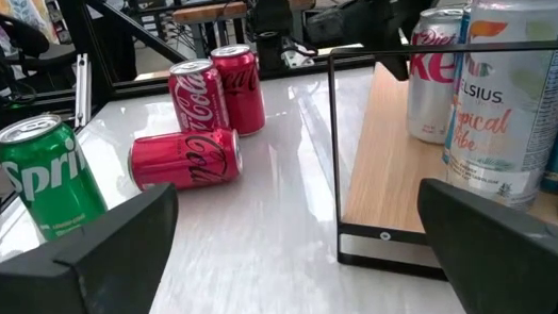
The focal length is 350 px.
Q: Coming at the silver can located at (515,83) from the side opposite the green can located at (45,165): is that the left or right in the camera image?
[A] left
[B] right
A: [B] right
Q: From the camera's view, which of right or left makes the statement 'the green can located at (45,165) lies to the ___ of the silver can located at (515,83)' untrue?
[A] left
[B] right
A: [B] right
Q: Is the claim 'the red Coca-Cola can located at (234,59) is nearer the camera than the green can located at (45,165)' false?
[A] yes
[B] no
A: [A] yes
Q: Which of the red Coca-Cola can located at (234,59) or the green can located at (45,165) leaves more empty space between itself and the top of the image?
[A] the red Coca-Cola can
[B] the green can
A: [B] the green can
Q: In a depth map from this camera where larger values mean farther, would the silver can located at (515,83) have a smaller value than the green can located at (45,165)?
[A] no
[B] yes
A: [B] yes
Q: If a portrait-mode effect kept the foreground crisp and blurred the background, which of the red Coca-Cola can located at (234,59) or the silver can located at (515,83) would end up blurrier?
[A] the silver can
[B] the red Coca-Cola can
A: [B] the red Coca-Cola can
